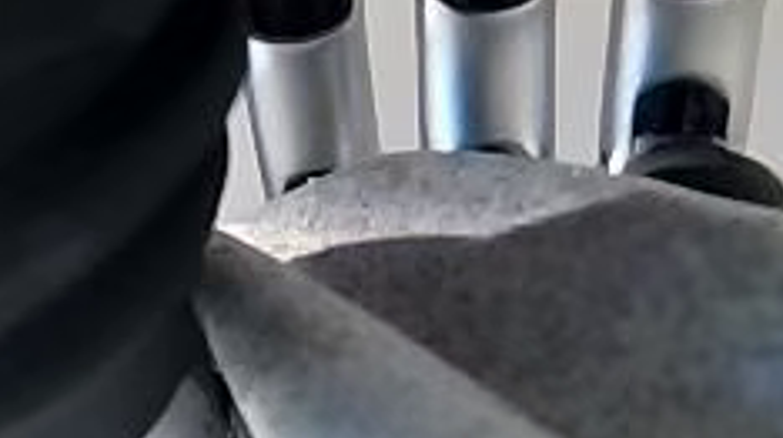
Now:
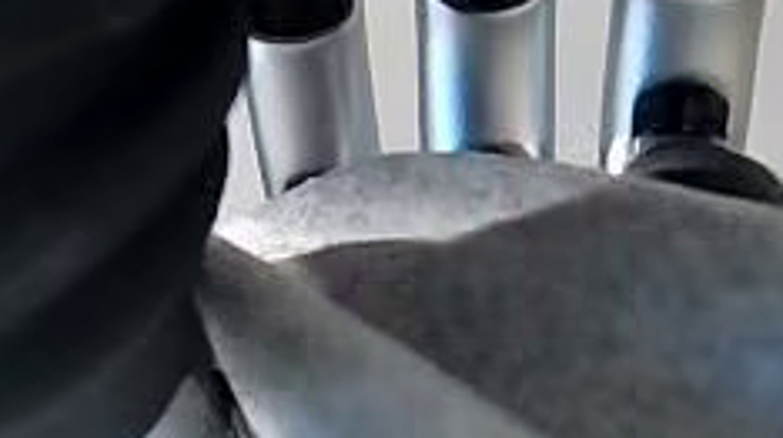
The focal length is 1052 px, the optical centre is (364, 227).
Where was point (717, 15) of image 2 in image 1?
on the gripper
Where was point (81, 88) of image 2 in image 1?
on the gripper
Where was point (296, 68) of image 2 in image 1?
on the gripper
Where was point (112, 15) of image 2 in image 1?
on the gripper
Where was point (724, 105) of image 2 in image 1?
on the gripper
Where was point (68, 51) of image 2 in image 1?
on the gripper
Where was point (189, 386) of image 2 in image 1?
on the gripper
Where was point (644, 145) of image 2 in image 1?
on the gripper
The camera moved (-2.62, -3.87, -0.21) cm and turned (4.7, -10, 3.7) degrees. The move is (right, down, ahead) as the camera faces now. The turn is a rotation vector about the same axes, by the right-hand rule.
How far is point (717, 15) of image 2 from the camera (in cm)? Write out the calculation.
In image 1: it moves with the camera, so can't triangulate
Estimated depth ≈ 12.9 cm
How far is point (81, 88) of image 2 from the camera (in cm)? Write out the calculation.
In image 1: it moves with the camera, so can't triangulate
Estimated depth ≈ 6.8 cm
